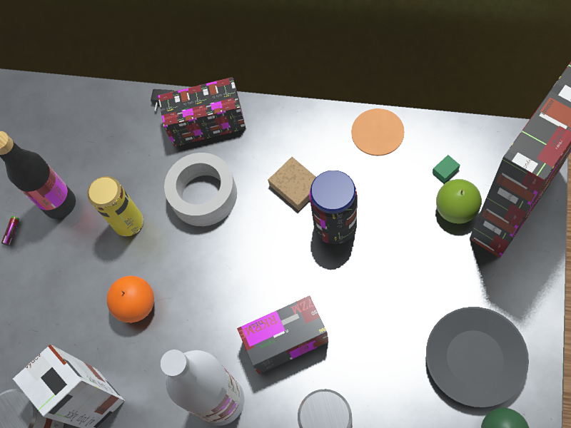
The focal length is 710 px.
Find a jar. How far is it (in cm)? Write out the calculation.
Position in the image: (334, 206)
Edge pixels: (310, 206), (357, 206)
Size in the image = 357 - 310 = 47 px
Actual size ≈ 6.9 cm
Depth = focal length · actual size / size in the image = 710 · 6.9 / 47 = 104.2 cm
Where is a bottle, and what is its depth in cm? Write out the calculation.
Position in the image: (36, 179)
Edge pixels: (19, 188), (45, 161)
Size in the image = √((45 - 19)² + (188 - 161)²) = 37 px
Actual size ≈ 5.8 cm
Depth = focal length · actual size / size in the image = 710 · 5.8 / 37 = 111.3 cm
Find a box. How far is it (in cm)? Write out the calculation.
Position in the image: (201, 112)
Edge pixels: (163, 121), (239, 102)
Size in the image = √((239 - 163)² + (121 - 102)²) = 78 px
Actual size ≈ 13.3 cm
Depth = focal length · actual size / size in the image = 710 · 13.3 / 78 = 121.1 cm
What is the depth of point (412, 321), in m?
1.108
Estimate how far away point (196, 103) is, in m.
1.210
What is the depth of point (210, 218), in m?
1.179
